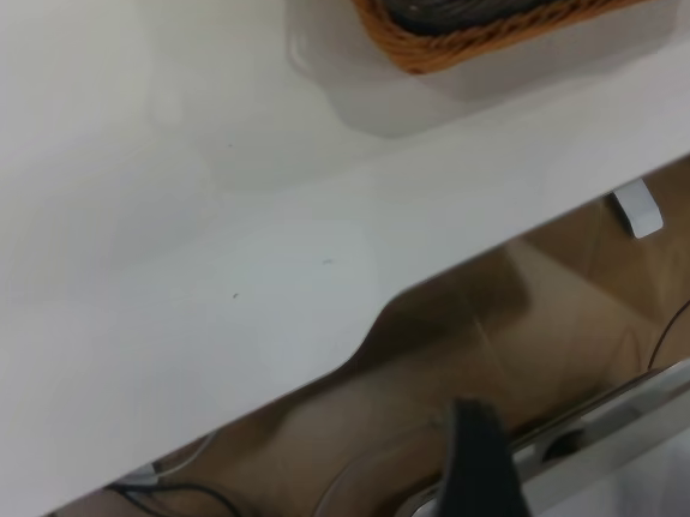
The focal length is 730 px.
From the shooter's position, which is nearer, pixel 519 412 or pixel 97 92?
pixel 97 92

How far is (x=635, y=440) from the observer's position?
75.0cm

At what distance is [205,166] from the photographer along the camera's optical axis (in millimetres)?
458

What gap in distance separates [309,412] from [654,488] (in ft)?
1.932

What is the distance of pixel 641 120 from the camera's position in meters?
0.474

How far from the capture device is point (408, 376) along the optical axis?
1239 millimetres

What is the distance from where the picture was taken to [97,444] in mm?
417

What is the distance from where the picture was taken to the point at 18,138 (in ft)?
1.475

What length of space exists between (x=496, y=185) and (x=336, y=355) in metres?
0.148

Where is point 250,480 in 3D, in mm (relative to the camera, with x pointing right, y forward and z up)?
(-149, 1156, -350)

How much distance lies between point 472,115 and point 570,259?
940 mm

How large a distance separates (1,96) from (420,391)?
0.909 metres

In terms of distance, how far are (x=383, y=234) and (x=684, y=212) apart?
112.5 centimetres

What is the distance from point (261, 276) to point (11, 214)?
149 mm

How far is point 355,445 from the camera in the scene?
1.192 m

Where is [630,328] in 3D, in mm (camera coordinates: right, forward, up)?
(522, 1341, -128)

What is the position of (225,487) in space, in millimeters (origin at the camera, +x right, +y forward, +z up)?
(-187, 1147, -358)

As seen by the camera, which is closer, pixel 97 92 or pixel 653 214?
pixel 97 92

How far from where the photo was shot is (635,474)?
0.737 m

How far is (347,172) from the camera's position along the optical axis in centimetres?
46.6
